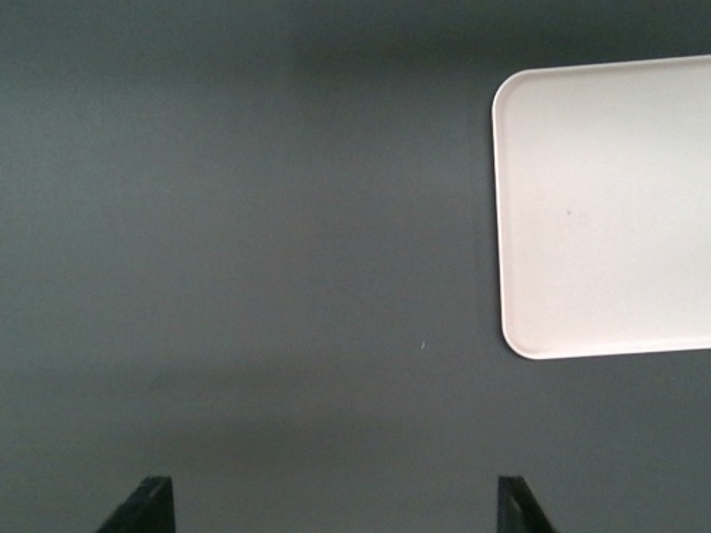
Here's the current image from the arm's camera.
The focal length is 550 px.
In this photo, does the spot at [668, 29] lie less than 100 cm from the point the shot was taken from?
Yes
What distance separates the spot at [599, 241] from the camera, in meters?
Roughly 0.512 m.
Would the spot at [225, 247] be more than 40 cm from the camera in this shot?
Yes
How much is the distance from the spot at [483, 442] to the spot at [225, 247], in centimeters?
~31.7 cm
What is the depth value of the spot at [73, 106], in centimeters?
Roughly 52.7 cm.
